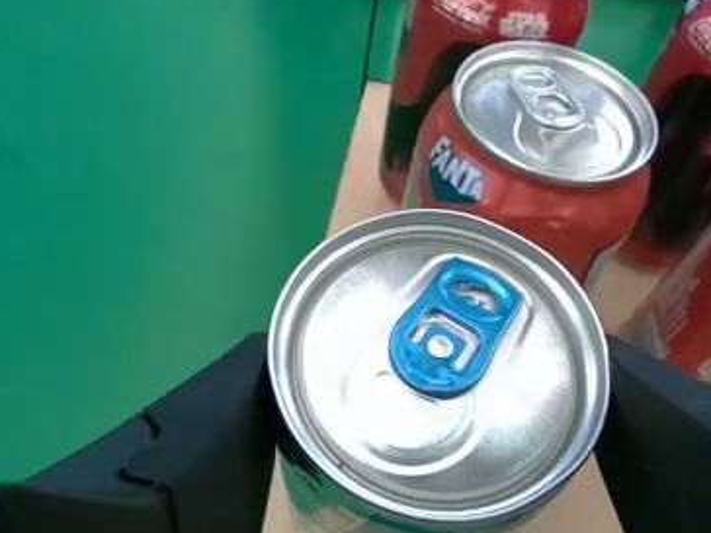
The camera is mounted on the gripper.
Q: Depth comparison between point (547, 32) and point (30, 319): which is farther?
A: point (30, 319)
Q: Estimate depth: point (397, 272). Answer in mm. A rough figure will do.
A: 107
Q: Quick one: depth of point (395, 492) (mm)? A rough figure will do.
A: 88
Q: Ranking point (319, 254) and point (53, 440) by distance from the camera, which comes out farther?
A: point (53, 440)
Q: Can you tell how far point (565, 241) is from the camera (mm)? A rough figure will do.
A: 159
Q: Could you work out the distance between point (397, 272) and point (319, 254) (mm)? A rough figure will do.
A: 14
